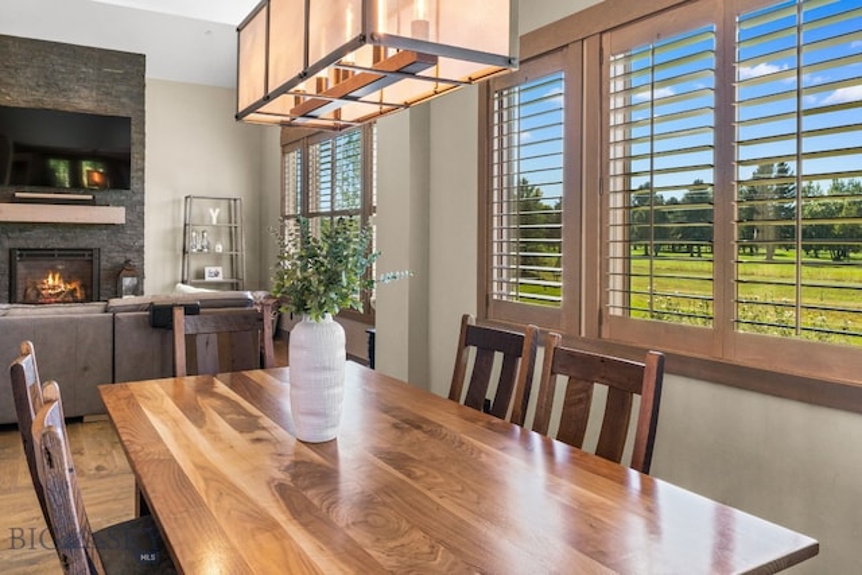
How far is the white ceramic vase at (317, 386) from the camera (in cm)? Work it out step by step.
Edges: (316, 320), (316, 443)
Actual span ~ 32.3 cm
Span in the image = 443 - 320 = 123 px
Focal length ~ 630 px
Distance from the camera = focal length * actual span / span in the image = 630 * 32.3 / 123 = 165.4 cm
